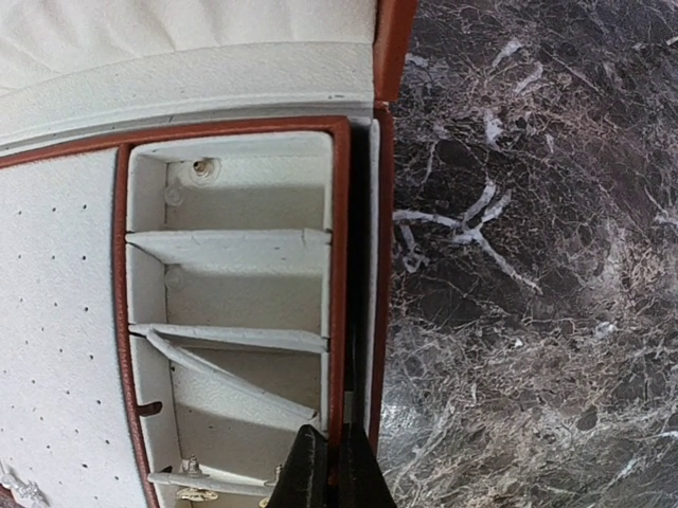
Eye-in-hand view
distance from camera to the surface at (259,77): 8 cm
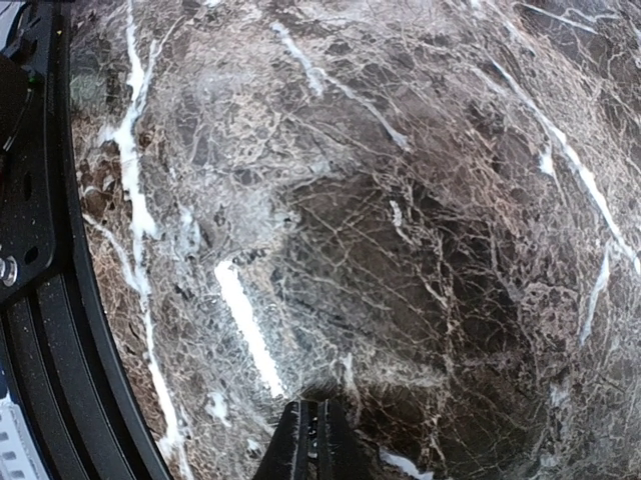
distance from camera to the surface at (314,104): 12 cm
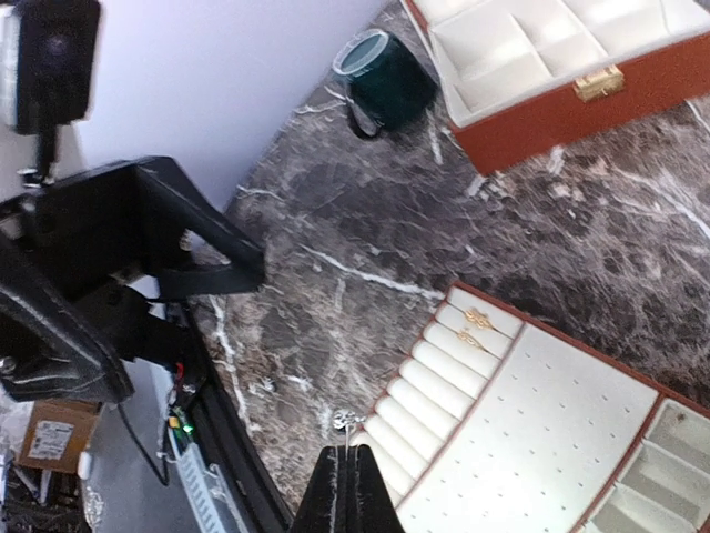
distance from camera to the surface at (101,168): 15 cm
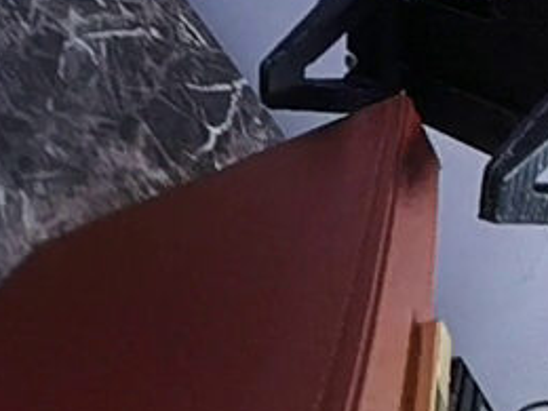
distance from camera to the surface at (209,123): 62 cm
